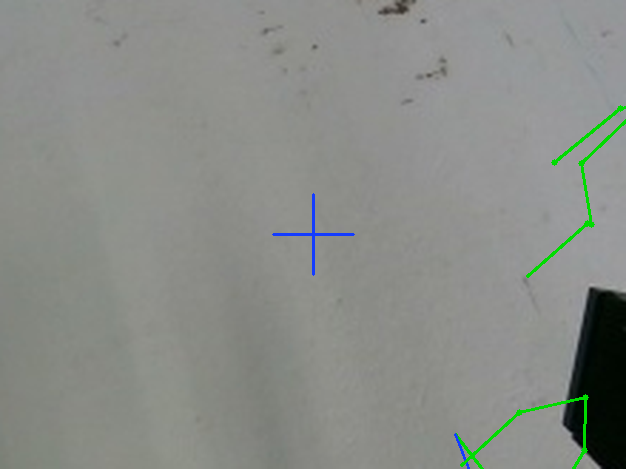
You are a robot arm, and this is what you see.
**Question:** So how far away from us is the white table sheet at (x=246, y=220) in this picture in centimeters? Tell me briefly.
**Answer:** It's roughly 24.4cm from the lens.

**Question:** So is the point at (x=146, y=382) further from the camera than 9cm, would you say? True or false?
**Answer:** true

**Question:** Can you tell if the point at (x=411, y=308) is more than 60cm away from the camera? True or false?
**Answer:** false

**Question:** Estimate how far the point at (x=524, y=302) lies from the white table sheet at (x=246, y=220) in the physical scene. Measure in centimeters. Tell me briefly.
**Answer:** I get 10.9cm.

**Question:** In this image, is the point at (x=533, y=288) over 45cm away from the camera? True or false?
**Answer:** false

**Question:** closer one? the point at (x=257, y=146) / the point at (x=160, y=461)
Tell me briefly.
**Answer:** I'd say the point at (x=160, y=461).

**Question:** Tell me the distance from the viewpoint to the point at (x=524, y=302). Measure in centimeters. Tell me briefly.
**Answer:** Its depth is about 24.7cm.

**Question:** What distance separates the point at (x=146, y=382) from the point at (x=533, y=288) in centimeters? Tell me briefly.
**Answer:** That's roughly 15.0cm.

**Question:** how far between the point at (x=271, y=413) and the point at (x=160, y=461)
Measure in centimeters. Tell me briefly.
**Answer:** That's roughly 4.4cm.

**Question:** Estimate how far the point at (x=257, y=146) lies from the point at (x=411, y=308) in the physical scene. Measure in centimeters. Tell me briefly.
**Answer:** Looks like 8.8cm.

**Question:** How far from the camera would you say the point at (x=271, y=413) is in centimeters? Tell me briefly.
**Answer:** Looks like 22.5cm.

